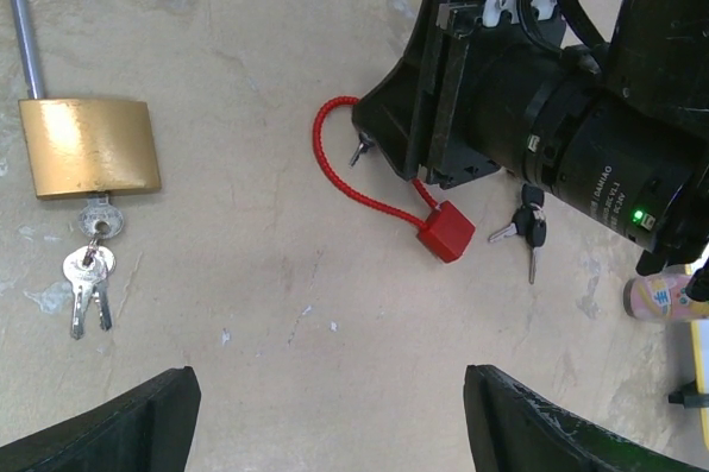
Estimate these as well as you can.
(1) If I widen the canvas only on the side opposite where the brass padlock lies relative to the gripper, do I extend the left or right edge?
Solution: Right.
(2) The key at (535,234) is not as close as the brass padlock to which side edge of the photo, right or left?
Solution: Left.
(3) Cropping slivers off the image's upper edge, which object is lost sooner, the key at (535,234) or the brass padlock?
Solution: The brass padlock.
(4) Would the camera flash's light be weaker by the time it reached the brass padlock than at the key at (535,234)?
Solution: No.
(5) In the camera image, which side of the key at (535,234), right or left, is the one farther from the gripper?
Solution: Right.
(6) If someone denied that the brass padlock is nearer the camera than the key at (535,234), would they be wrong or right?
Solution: Wrong.
